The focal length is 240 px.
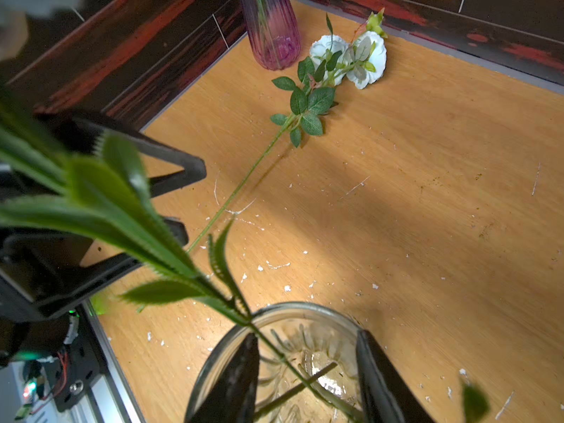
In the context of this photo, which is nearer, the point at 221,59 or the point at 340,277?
the point at 340,277

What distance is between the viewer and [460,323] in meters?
0.257

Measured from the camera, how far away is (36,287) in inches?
5.14

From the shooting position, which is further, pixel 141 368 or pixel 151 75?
pixel 151 75

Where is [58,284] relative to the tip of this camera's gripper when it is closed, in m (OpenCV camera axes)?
(-0.125, -0.014, 0.040)

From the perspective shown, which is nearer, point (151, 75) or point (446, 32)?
point (446, 32)

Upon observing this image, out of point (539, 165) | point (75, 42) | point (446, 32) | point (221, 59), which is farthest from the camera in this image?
point (221, 59)

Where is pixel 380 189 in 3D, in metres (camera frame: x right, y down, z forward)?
(0.148, -0.031, 0.342)

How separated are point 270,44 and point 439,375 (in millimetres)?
561

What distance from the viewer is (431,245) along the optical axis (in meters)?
0.295

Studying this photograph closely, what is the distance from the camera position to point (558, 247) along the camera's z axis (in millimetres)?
254

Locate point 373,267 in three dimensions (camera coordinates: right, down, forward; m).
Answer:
(0.122, 0.069, 0.306)

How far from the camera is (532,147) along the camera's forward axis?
0.990ft

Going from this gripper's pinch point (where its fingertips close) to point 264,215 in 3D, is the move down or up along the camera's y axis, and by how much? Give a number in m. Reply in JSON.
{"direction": "up", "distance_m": 0.044}

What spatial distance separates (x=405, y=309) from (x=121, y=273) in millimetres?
288

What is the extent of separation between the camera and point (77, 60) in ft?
1.560

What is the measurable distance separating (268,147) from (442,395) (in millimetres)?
392

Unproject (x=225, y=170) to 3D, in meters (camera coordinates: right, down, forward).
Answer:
(-0.100, -0.069, 0.437)

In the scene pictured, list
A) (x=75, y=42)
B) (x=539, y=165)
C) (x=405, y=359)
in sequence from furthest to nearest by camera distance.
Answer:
(x=75, y=42) > (x=539, y=165) > (x=405, y=359)

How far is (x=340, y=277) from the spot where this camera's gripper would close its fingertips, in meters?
0.231

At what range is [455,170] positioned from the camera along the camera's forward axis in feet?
1.054

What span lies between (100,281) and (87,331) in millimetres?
334

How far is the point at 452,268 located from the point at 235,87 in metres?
0.502

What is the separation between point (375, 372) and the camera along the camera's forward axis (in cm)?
6.9

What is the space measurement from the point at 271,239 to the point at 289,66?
0.355 meters

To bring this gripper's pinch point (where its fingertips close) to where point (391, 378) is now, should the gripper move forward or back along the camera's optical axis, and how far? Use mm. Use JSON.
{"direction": "back", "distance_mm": 28}

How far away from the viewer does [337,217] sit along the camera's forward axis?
34.5cm
